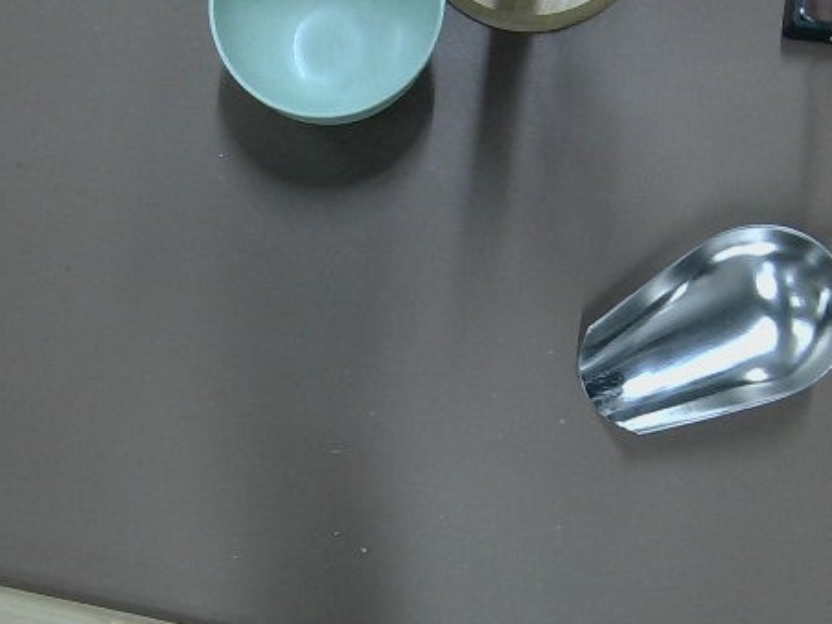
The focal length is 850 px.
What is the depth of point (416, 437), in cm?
52.0
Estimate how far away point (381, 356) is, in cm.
52.5
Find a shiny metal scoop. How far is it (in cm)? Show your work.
Location: (742, 323)
Opposite edges: (755, 227), (807, 384)
Span in the image = sqrt((807 - 755)^2 + (384 - 227)^2) = 165 px
True span: about 9.3 cm
Distance from the camera = focal length * true span / span in the image = 850 * 9.3 / 165 = 47.9 cm
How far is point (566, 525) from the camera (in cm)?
51.2
